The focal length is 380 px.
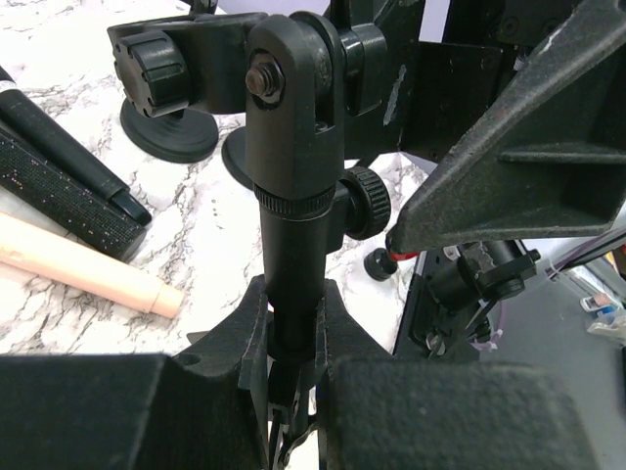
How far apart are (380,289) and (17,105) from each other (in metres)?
0.43

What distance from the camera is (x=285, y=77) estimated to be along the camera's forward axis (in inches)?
2.89

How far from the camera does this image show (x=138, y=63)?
0.264 ft

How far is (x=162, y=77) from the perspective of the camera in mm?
82

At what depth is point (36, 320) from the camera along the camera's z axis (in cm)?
29.1

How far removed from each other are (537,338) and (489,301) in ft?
0.75

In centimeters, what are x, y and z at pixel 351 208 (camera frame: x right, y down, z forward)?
(1.0, -0.9, 10.7)

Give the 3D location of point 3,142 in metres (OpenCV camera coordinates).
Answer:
(-0.256, -0.080, 0.310)

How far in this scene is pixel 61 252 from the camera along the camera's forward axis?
29.5 cm

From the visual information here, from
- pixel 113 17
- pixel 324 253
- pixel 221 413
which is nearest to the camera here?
pixel 221 413

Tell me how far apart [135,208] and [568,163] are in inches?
13.48

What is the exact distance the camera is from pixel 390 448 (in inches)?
1.17

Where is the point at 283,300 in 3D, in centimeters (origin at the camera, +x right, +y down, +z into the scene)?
(-1.0, 1.8, 11.2)

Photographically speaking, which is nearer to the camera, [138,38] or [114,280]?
[138,38]

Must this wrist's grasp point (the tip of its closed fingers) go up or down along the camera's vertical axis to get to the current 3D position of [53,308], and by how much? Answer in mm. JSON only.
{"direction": "down", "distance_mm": 36}

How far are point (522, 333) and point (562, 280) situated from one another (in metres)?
0.26

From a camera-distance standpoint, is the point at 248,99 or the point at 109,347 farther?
the point at 109,347

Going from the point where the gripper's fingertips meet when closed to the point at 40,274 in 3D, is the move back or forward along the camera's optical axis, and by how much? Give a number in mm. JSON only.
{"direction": "forward", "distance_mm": 146}

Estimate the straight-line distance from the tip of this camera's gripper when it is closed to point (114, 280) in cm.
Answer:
22.3

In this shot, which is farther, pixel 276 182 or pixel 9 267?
pixel 9 267

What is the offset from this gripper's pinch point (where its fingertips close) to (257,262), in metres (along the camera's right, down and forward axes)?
(-0.058, 0.007, 0.275)

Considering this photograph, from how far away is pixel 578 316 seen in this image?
2.407 ft

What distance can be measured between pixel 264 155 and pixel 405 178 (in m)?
0.63

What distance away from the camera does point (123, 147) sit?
41.6 centimetres

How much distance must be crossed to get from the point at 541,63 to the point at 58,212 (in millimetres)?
352

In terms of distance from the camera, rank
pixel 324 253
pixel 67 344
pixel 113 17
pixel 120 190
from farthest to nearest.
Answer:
1. pixel 113 17
2. pixel 120 190
3. pixel 67 344
4. pixel 324 253

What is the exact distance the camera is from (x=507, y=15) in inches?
5.39
